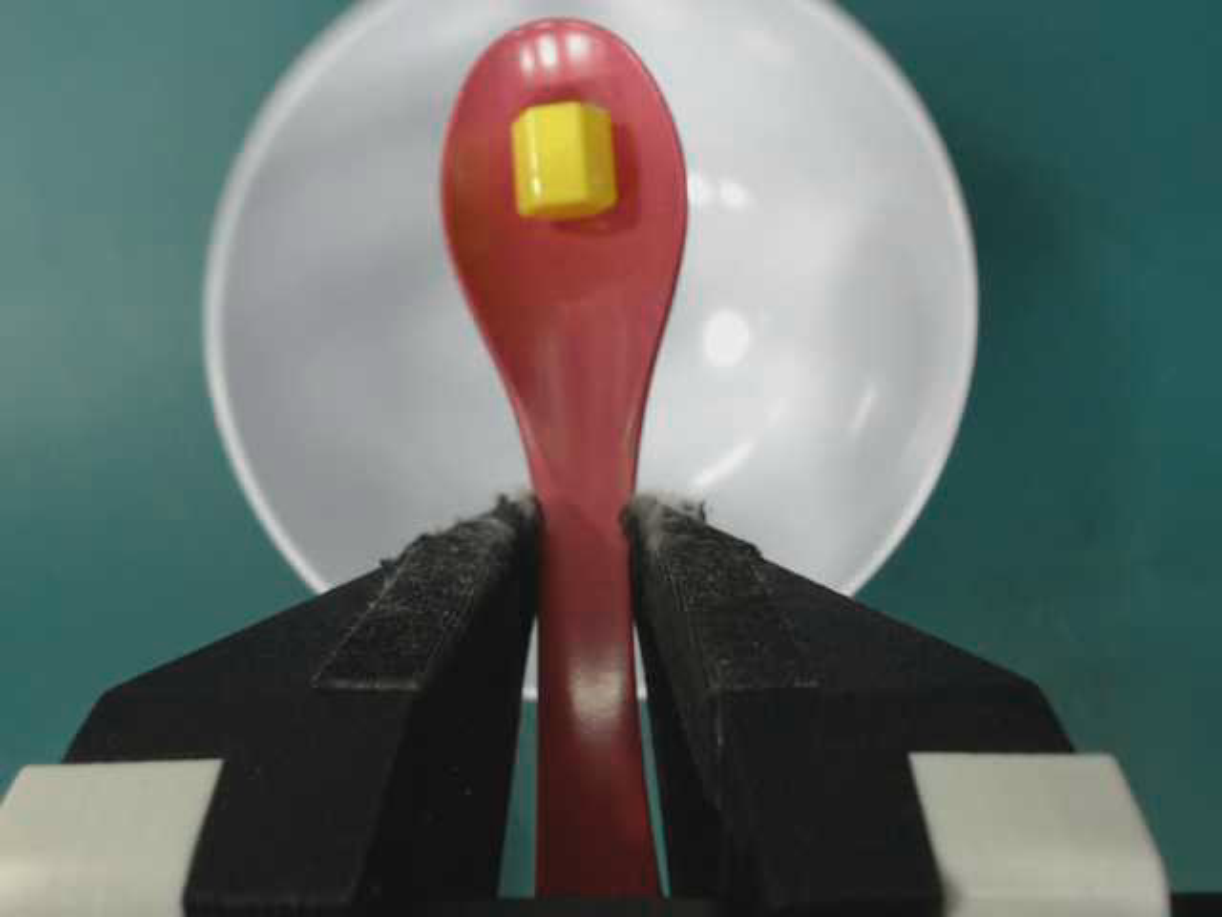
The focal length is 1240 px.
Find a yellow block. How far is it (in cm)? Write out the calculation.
Location: (562, 138)
Opposite edges: (559, 104), (567, 218)
Apparent size = √((567 - 559)² + (218 - 104)²) = 114 px
Physical size ≈ 1.4 cm
Depth = focal length · physical size / apparent size = 1240 · 1.4 / 114 = 15.2 cm
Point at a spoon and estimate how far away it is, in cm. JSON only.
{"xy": [566, 297], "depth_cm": 15.9}
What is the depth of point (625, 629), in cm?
13.9
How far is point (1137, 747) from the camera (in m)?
0.296
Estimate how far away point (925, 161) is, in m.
0.250
